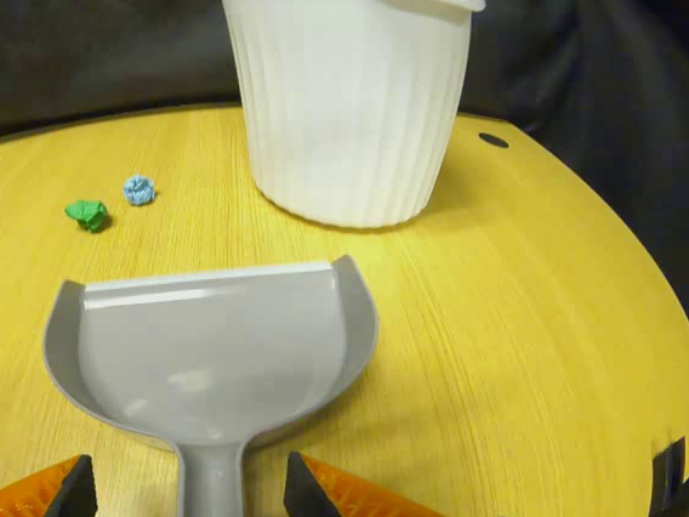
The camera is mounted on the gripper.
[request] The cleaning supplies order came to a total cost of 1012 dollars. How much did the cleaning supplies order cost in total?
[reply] 1012 dollars
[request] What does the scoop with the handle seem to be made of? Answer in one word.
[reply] Plastic
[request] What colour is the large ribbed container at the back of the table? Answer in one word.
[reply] White
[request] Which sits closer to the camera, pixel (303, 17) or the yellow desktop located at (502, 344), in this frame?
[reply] Pixel (303, 17)
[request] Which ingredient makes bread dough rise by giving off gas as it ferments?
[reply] Yeast
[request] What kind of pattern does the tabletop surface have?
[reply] It has a fine, streaky wood-grain pattern.
